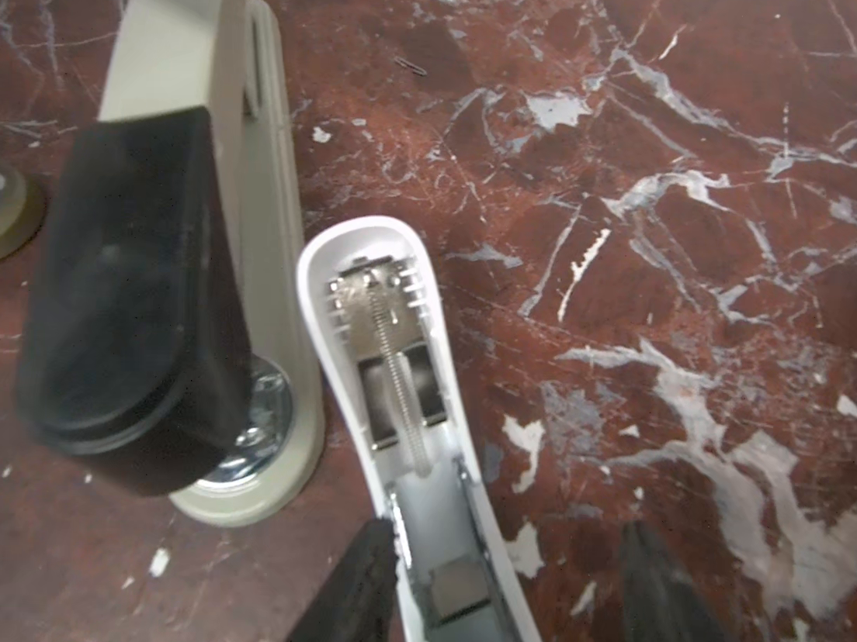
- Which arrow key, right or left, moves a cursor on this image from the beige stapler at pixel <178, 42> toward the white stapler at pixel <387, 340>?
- right
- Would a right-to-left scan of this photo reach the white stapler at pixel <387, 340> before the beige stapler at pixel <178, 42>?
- yes
